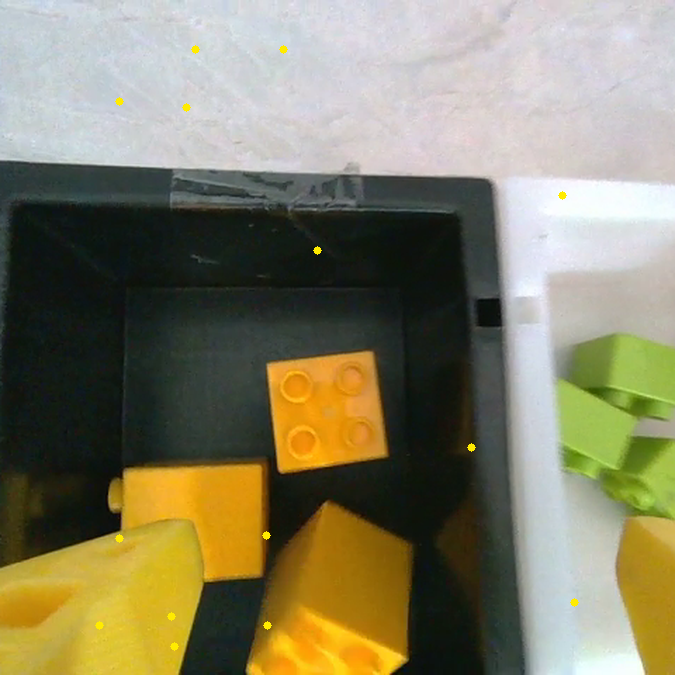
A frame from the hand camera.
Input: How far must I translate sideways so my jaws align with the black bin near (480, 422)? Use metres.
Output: right: 0.017 m
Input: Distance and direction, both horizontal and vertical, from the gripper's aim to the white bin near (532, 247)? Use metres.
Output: right: 0.032 m, up: 0.032 m
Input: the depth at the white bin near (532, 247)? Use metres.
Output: approx. 0.139 m
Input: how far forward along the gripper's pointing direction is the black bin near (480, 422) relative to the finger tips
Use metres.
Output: approx. 0.041 m
